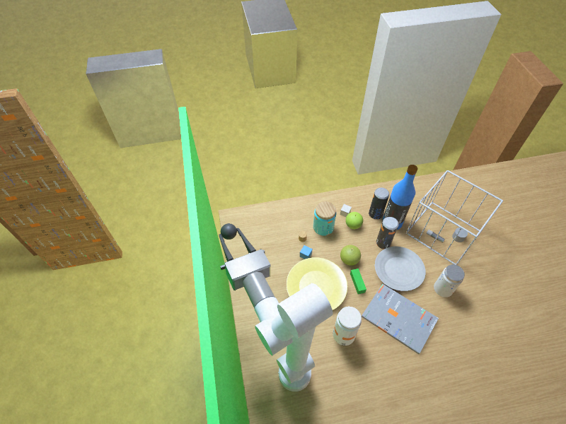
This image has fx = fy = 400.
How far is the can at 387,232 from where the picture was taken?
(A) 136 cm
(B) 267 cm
A
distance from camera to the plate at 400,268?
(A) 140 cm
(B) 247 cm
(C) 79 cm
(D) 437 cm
A
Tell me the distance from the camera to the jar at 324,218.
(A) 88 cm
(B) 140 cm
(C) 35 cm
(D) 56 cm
B
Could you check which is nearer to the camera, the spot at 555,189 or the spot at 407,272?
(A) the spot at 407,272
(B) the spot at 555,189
A
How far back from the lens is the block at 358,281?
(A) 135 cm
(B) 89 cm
A
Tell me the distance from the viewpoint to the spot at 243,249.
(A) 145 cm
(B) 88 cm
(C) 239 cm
A
